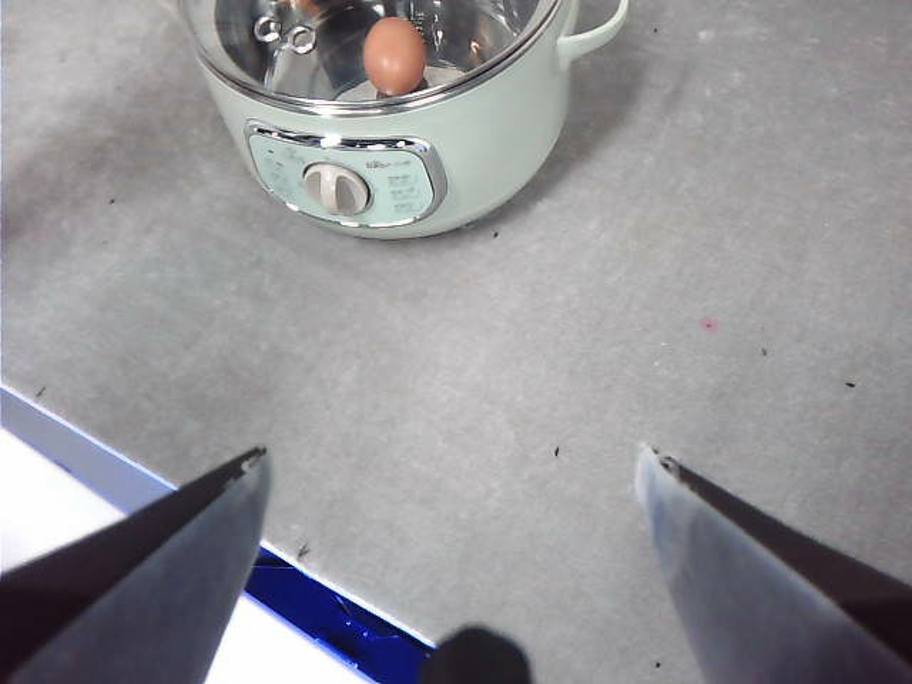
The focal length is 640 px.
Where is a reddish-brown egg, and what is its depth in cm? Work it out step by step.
Pixel: (395, 54)
Edges: (364, 57), (425, 57)
Size in pixels = 425 - 364 = 61 px
Real size ≈ 4.1 cm
Distance from the camera = focal length × real size / size in pixels = 640 × 4.1 / 61 = 43.0 cm
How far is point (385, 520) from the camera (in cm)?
38.2
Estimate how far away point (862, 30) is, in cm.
51.9
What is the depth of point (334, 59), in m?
0.48
